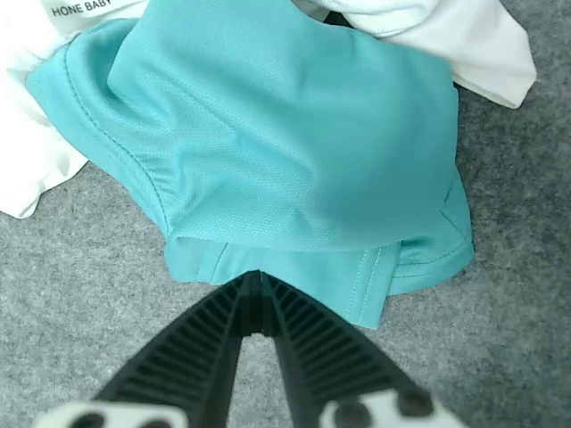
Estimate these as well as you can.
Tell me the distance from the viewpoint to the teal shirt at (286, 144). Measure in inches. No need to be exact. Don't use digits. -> six inches
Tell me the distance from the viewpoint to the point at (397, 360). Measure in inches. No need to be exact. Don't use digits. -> nine inches
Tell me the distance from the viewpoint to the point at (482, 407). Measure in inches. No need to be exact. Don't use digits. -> nine inches
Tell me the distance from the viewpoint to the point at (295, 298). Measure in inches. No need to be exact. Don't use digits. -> four inches
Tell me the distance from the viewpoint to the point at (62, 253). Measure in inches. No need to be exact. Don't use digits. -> ten inches
